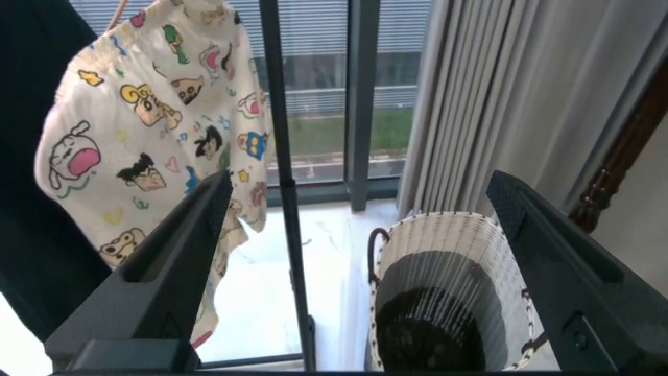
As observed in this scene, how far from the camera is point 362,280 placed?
1.349 metres

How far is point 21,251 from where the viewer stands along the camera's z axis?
443mm

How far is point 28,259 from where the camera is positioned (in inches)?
17.74

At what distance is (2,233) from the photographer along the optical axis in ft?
1.403

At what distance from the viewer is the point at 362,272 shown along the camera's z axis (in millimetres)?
1384

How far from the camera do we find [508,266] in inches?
33.28
